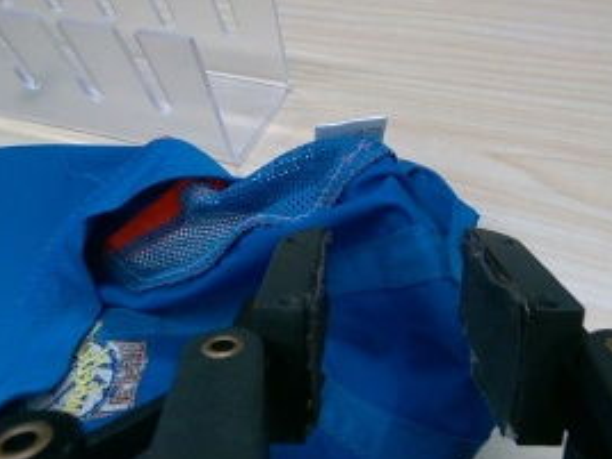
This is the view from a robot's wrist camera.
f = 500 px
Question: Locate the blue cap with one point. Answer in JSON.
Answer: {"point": [5, 304]}

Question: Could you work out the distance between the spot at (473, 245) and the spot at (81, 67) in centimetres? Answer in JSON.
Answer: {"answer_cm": 20.4}

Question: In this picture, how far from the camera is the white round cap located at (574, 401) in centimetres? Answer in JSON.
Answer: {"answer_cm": null}

